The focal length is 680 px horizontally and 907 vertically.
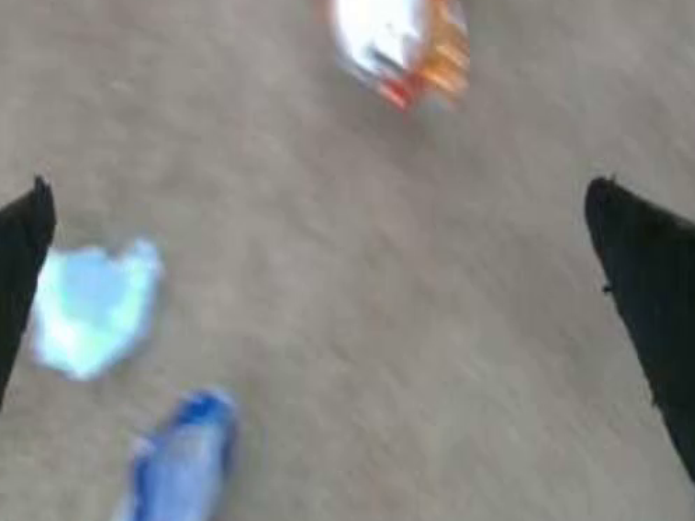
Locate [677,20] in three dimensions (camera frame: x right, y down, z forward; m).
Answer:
(0.172, -0.095, 0.372)

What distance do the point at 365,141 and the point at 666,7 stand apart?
0.166m

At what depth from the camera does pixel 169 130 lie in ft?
1.389

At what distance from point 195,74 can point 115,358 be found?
0.143 metres

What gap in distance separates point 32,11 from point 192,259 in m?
0.199

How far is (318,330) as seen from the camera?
38.2 centimetres

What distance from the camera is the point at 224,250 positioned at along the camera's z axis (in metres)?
0.401

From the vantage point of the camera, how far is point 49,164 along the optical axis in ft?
1.438

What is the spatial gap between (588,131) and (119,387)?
285 mm

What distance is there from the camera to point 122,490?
38.8cm

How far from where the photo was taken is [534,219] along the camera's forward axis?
369 millimetres

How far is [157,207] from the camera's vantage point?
41.6 cm

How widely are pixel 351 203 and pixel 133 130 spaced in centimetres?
15.2

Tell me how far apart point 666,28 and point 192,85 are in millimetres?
271

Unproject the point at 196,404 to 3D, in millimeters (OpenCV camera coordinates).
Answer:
(-87, 62, 388)

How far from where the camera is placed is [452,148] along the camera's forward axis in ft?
1.261

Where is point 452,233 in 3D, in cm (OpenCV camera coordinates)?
(5.5, -1.1, 37.6)

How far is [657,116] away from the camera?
0.366 meters
